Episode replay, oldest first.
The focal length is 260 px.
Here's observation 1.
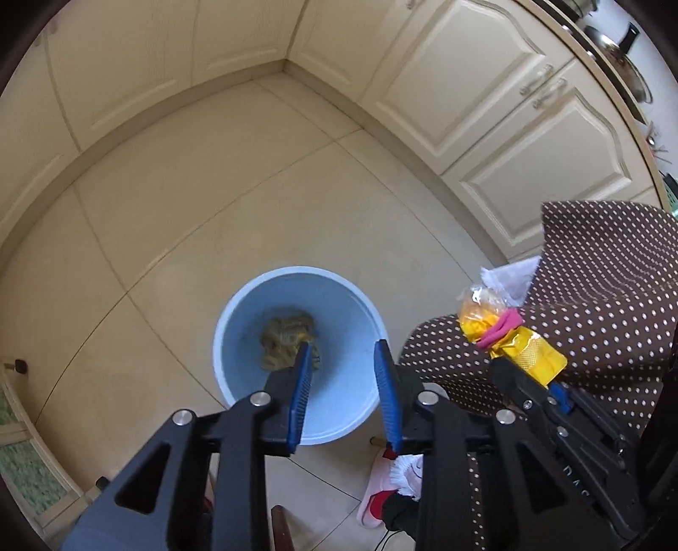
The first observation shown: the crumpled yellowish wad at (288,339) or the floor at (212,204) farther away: floor
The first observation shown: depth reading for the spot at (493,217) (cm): 77.2
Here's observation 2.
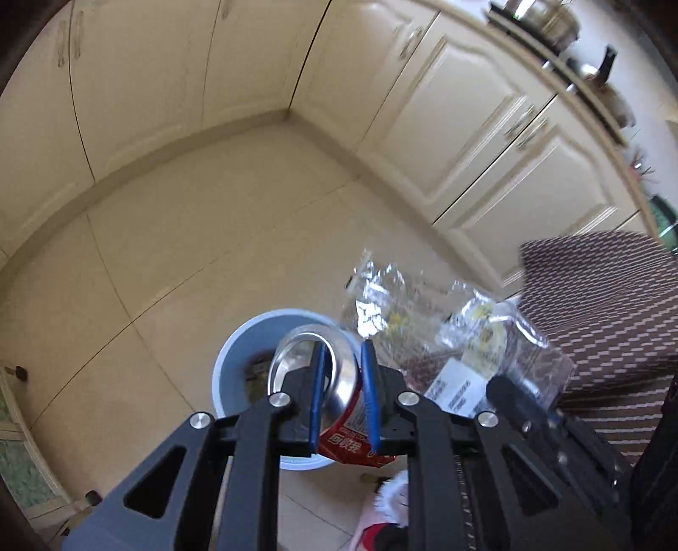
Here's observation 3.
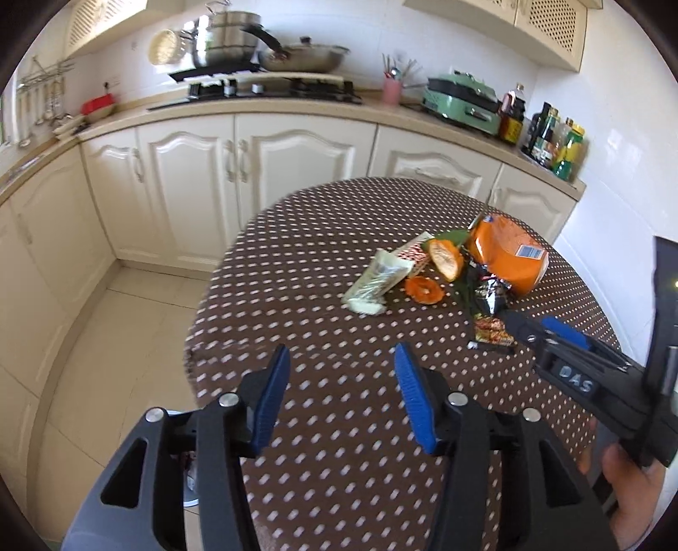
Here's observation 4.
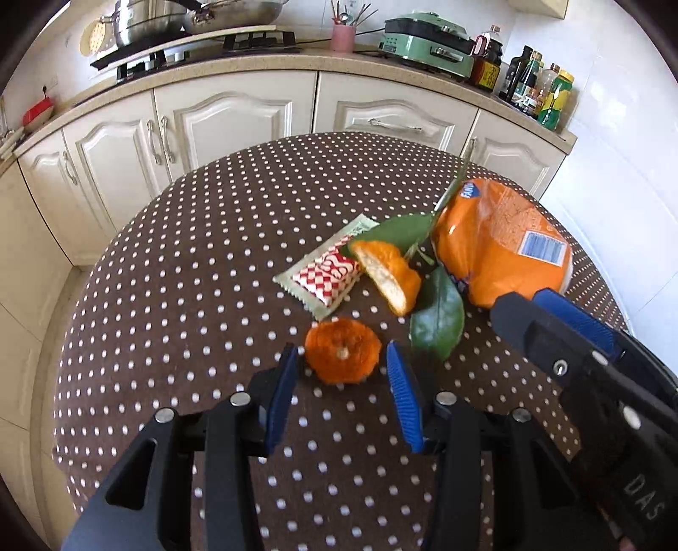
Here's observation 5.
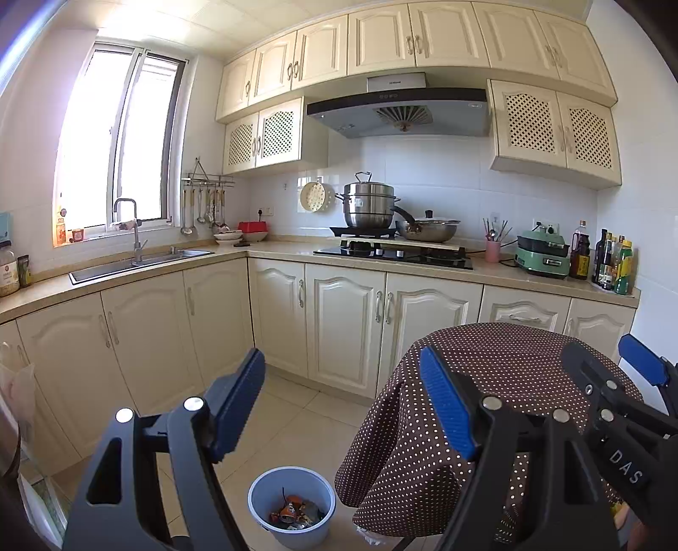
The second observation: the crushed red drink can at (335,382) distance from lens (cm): 10.5
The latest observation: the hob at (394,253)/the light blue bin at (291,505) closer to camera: light blue bin
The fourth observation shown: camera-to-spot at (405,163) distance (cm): 26.1
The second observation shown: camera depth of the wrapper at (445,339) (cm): 15.2
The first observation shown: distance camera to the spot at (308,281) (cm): 37.8
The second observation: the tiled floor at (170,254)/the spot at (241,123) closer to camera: tiled floor at (170,254)
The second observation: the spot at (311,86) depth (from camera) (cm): 83.1
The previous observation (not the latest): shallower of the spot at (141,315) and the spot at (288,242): spot at (141,315)
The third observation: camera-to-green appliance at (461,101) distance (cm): 61.1
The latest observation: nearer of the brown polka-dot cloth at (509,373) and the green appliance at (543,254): brown polka-dot cloth
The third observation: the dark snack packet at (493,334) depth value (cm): 21.0
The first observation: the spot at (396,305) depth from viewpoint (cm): 70.3
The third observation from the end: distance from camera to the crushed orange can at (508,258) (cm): 25.0
